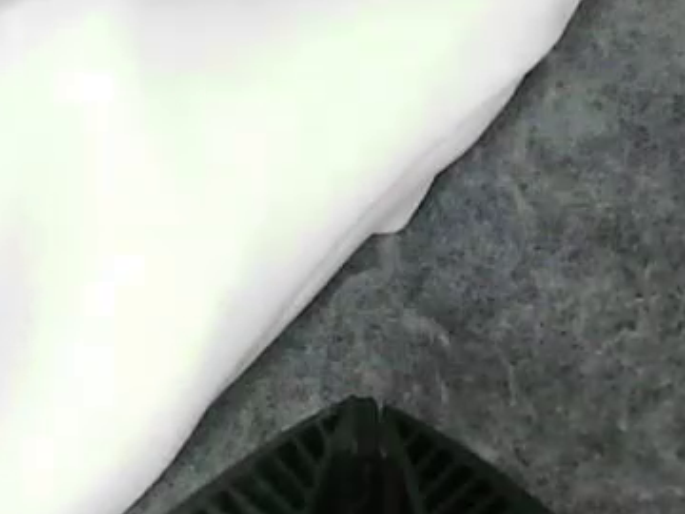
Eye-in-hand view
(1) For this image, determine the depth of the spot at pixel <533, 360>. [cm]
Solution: 12.8 cm
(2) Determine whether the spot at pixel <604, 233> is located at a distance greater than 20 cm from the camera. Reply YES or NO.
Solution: NO
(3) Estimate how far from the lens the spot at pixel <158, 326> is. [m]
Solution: 0.128 m
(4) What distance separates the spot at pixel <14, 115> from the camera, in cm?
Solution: 13.9 cm
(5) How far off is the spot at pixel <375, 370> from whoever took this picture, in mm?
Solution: 132 mm
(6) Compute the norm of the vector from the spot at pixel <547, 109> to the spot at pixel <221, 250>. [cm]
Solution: 5.5 cm
